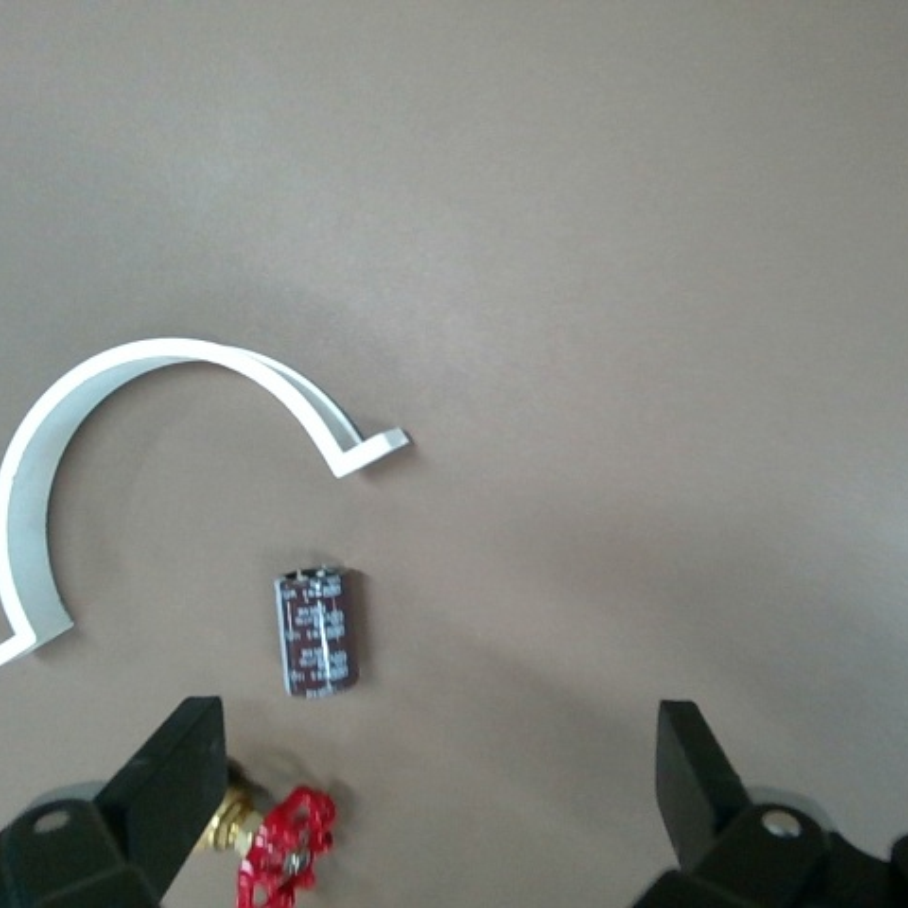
Would a coin placed midway between the capacitor and the white curved clip be on the left of the white curved clip in the photo?
Answer: no
In a horizontally flipped copy of this photo, which side of the white curved clip would the capacitor be on: right or left?
Answer: left
